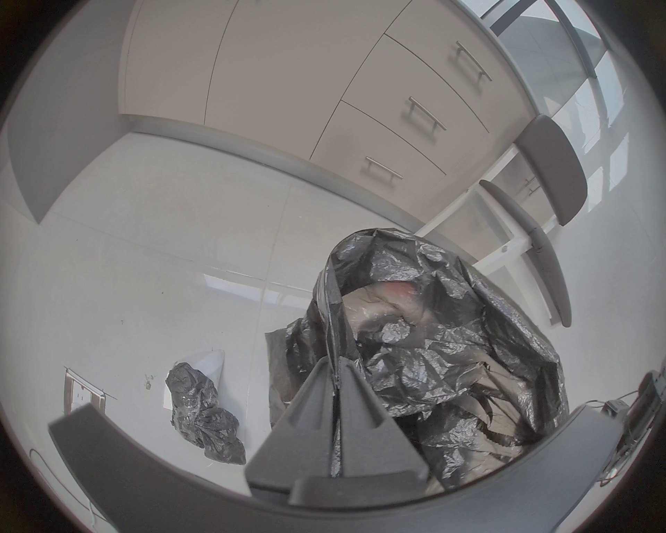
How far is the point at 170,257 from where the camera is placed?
308 millimetres

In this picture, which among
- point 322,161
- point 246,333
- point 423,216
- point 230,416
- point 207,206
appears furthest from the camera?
point 423,216

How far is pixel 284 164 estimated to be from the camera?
0.603 meters

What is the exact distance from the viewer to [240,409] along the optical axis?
249 mm

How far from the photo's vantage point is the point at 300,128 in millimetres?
451

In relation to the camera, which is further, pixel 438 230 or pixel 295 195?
pixel 438 230

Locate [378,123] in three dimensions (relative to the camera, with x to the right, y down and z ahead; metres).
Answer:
(0.135, -0.424, 0.432)

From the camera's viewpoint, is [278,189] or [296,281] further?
[278,189]

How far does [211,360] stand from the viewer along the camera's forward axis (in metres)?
0.249

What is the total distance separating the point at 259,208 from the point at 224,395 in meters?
0.476

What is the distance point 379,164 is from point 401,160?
8.5 centimetres

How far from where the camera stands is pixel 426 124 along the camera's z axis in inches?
16.33

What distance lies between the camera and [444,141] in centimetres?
44.9

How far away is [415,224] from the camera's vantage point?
82.3 cm

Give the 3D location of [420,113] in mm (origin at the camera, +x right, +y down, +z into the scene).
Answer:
(258, -450, 389)

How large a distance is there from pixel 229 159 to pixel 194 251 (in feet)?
1.317

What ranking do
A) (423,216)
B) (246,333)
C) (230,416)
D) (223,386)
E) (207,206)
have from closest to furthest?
(230,416) → (223,386) → (246,333) → (207,206) → (423,216)

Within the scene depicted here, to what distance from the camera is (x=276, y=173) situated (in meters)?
0.610

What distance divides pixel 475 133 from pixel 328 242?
24.52 inches

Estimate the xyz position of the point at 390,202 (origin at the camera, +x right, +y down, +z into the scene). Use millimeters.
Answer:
(246, -275, 719)

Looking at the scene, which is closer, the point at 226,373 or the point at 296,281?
the point at 226,373

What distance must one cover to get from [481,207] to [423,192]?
0.229 meters

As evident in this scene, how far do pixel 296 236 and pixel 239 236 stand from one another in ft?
0.523
